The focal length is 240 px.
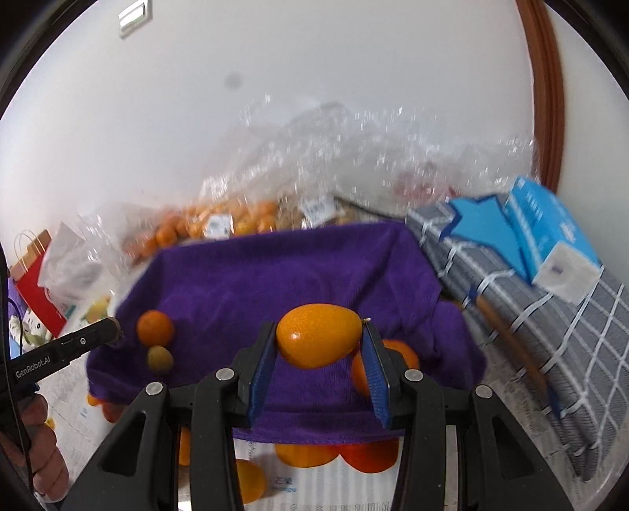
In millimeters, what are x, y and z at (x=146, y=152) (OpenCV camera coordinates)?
(-359, -238, 364)

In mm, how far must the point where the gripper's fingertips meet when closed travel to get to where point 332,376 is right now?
56

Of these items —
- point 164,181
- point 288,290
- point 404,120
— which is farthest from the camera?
point 164,181

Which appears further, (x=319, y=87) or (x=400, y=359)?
(x=319, y=87)

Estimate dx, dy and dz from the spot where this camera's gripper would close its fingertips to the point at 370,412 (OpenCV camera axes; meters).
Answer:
(0.027, 0.043, -0.015)

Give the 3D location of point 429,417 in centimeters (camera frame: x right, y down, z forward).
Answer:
(3.2, 4.3, 5.5)

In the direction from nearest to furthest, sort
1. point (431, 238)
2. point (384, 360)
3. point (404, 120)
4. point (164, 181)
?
point (384, 360), point (431, 238), point (404, 120), point (164, 181)

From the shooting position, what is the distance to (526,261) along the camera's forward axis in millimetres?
185

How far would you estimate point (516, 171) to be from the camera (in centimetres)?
31.7

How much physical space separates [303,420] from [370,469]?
0.195ft

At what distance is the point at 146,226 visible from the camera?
1.085 ft

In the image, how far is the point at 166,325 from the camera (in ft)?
0.650

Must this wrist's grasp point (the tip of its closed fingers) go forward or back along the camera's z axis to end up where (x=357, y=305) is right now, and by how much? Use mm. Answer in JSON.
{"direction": "forward", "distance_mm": 83}

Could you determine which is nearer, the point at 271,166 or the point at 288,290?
the point at 288,290

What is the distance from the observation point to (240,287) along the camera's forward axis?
258 millimetres

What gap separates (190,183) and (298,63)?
299mm

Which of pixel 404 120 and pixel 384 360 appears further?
pixel 404 120

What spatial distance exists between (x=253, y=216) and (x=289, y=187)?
0.232 ft

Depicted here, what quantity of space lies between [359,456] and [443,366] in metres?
0.083

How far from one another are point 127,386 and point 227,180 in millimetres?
337

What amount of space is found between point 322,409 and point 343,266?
14.9cm

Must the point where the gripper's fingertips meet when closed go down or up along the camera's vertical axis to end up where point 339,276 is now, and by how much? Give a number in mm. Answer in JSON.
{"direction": "up", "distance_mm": 27}

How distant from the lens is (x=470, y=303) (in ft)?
0.598

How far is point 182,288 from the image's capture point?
271 mm

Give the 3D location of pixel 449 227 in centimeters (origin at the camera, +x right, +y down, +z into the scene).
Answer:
(12.9, -4.0, 21.4)

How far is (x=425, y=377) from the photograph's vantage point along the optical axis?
2.88 inches

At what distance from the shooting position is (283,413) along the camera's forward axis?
11.9cm
